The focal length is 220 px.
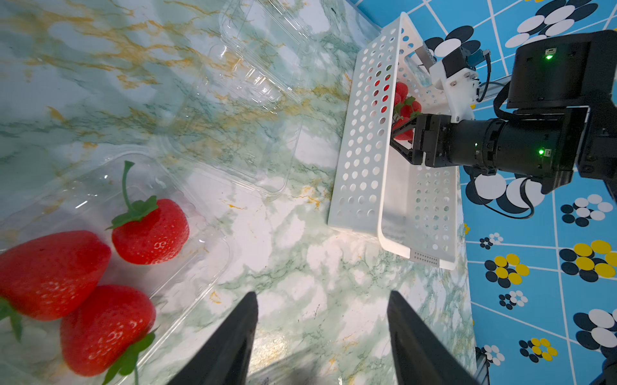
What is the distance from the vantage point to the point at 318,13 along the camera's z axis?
0.299 metres

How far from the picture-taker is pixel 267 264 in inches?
8.45

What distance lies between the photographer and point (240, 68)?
216 mm

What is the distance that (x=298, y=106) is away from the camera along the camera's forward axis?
0.259m

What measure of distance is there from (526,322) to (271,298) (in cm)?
73.4

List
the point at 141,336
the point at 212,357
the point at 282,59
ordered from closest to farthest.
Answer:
1. the point at 212,357
2. the point at 141,336
3. the point at 282,59

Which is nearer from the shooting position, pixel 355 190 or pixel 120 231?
pixel 120 231

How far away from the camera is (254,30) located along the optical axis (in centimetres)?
23.0

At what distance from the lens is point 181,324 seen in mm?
165

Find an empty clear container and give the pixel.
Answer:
(240,133)

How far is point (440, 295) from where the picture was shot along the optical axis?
18.56 inches

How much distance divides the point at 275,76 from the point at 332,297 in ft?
0.833

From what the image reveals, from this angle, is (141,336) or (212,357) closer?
(212,357)

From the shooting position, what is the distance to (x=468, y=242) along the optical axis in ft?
2.205

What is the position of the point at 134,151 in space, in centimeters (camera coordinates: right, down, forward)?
(-13.3, -2.0, 15.6)

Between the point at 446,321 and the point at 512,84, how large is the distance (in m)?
0.467

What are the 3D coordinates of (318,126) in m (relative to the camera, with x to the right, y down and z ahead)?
(0.000, -0.066, 0.277)

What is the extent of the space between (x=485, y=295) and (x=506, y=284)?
64mm
